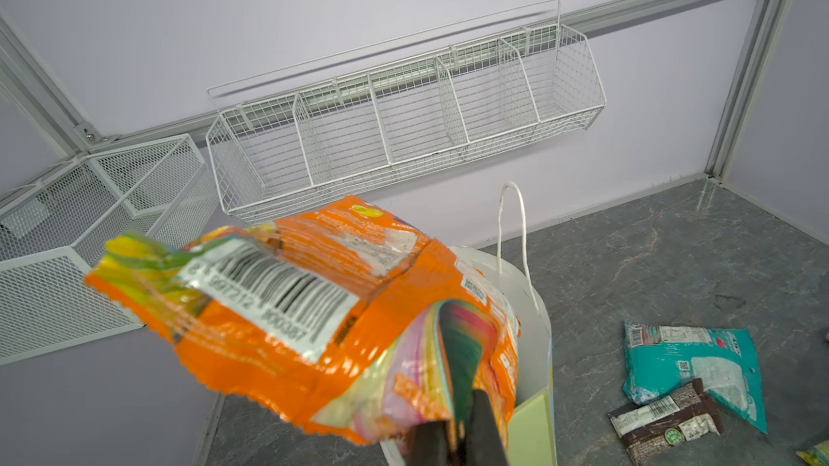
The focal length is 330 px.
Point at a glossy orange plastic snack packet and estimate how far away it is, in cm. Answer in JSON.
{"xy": [321, 313], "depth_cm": 7.4}
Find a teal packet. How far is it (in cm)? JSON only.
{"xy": [674, 356], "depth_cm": 45.4}
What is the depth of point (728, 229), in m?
0.661
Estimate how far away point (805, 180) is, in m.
0.665
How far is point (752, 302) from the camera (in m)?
0.537
